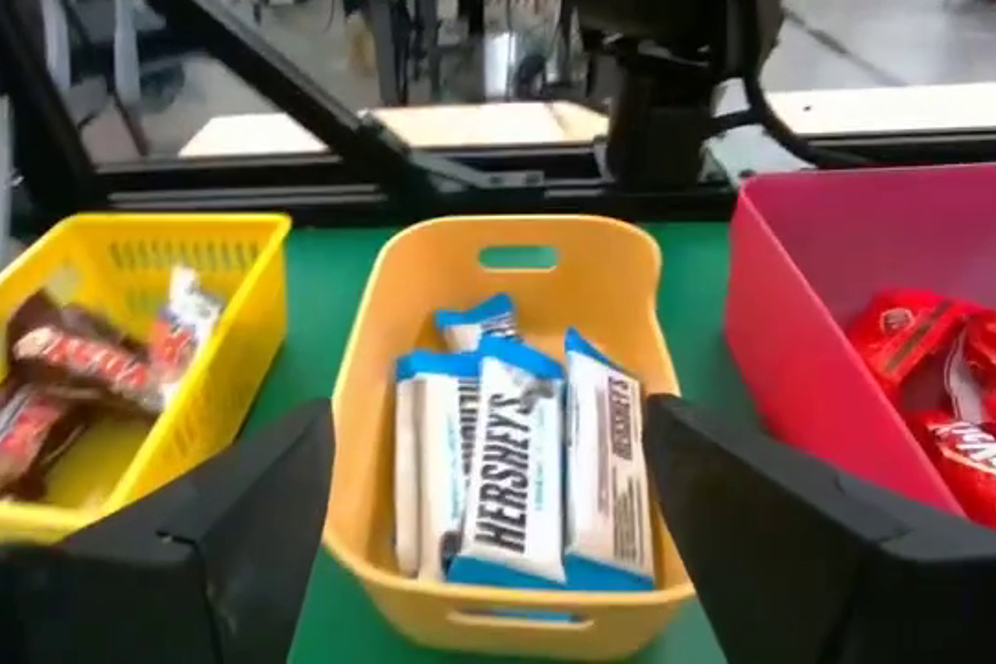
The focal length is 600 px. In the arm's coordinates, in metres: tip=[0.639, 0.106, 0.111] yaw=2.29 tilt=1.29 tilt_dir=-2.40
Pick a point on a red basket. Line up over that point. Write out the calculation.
Red basket: at (840, 277)
Where the gripper would land: (494, 605)
Error right in the picture ≈ 0.163 m
Error up in the picture ≈ 0.147 m
Picture right, in the arm's axes = (cos(yaw), sin(yaw)) = (cos(2.29), sin(2.29)) = (-0.659, 0.752)
Picture up, in the arm's axes = (-sin(yaw), cos(yaw)) = (-0.752, -0.659)
Move = error right · picture right + error up · picture up = 0.163 · (-0.659, 0.752) + 0.147 · (-0.752, -0.659) = (-0.218, 0.026) m
New position = tip + move = (0.639, 0.106) + (-0.218, 0.026) = (0.421, 0.132) m
Distance to move = √((-0.218)² + 0.026²) = 0.220 m
Lined up before the move (within 0.02 m)? 0.220 ≥ 0.02, so no
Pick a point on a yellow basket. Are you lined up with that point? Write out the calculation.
Yellow basket: at (118, 277)
Where the gripper would land: (494, 605)
Error right in the picture ≈ -0.164 m
Error up in the picture ≈ 0.166 m
Picture right, in the arm's axes = (cos(yaw), sin(yaw)) = (cos(2.29), sin(2.29)) = (-0.659, 0.752)
Picture up, in the arm's axes = (-sin(yaw), cos(yaw)) = (-0.752, -0.659)
Move = error right · picture right + error up · picture up = -0.164 · (-0.659, 0.752) + 0.166 · (-0.752, -0.659) = (-0.017, -0.233) m
New position = tip + move = (0.639, 0.106) + (-0.017, -0.233) = (0.622, -0.127) m
Distance to move = √((-0.017)² + (-0.233)²) = 0.234 m
Lined up (within 0.02 m)? 0.234 ≥ 0.02, so no
